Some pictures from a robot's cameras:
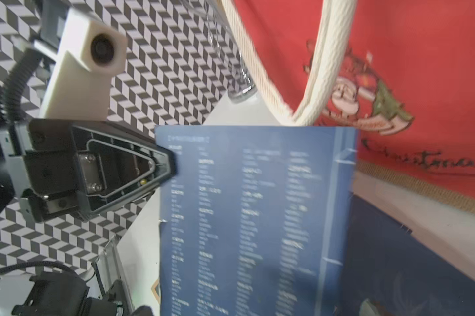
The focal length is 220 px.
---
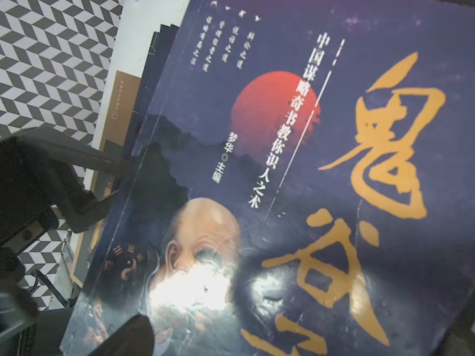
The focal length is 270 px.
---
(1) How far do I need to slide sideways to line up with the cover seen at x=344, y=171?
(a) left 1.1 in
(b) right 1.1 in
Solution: (b) right 1.1 in
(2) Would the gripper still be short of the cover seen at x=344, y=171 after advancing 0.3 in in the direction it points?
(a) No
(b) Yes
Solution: (b) Yes
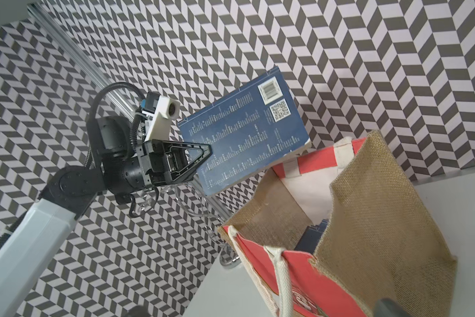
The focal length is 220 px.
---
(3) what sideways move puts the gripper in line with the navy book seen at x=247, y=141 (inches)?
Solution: right 0.2 in
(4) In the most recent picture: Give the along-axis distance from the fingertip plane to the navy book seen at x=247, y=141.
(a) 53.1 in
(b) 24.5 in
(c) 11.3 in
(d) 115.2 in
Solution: (c) 11.3 in
